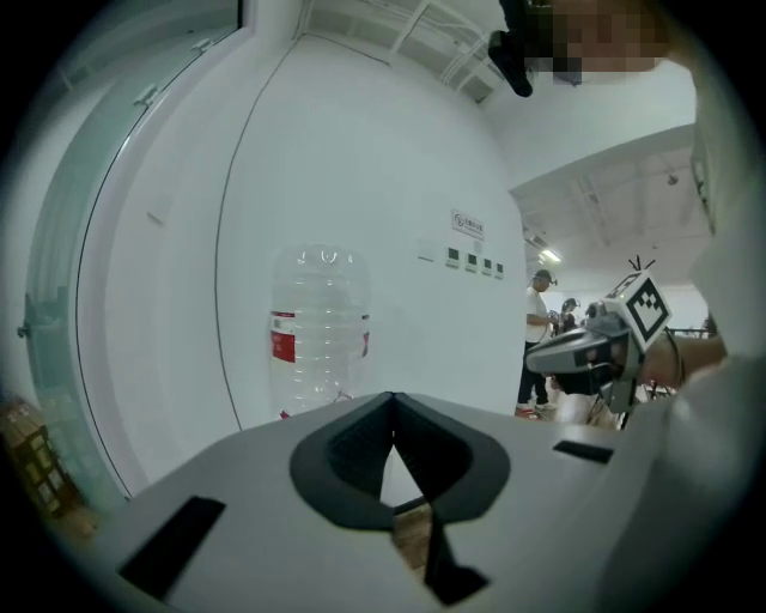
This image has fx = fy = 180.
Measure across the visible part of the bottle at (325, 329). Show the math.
Real size ≈ 21.6 cm
Endpoints: (269, 329), (366, 329)
Size in pixels = 366 − 269 = 97 px
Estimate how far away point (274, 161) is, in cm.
48.9
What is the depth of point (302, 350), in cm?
33.7
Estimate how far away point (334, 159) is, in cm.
58.6
